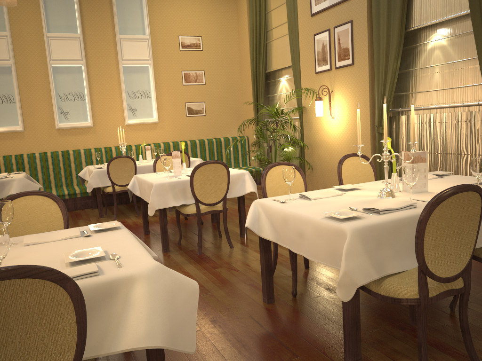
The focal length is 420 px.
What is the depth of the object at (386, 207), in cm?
236.1
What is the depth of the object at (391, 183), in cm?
320.6
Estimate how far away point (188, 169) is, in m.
5.197
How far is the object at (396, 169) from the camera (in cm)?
323.4
